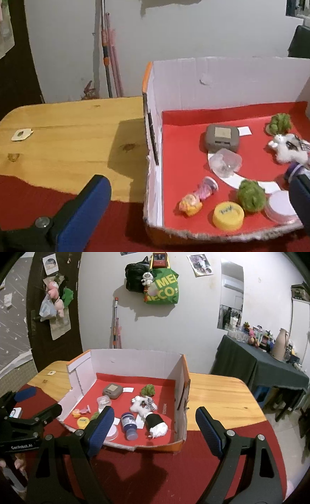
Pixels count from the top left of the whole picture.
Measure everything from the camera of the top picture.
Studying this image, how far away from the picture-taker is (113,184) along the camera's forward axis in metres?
0.29

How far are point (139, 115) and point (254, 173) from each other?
0.25m

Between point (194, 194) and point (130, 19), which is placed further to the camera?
point (130, 19)

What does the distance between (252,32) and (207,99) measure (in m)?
0.97

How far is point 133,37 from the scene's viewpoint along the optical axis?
1.19m

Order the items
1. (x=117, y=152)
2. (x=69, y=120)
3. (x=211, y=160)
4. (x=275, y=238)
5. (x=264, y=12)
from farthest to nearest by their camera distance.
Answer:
(x=264, y=12)
(x=69, y=120)
(x=117, y=152)
(x=211, y=160)
(x=275, y=238)

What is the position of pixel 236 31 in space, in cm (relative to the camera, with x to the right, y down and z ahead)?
(43.6, -53.1, 107.0)

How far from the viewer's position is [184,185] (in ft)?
0.86

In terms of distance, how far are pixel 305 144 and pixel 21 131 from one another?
22.18 inches

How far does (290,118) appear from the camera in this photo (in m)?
0.34

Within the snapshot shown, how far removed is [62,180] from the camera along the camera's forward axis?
0.30m

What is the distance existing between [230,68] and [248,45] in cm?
96.7

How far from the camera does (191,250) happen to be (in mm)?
197

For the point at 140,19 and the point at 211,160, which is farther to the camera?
the point at 140,19

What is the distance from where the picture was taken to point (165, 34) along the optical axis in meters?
1.17

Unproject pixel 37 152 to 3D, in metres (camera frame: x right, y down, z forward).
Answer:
(-0.226, 0.050, 0.370)

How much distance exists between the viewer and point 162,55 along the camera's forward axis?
4.055ft
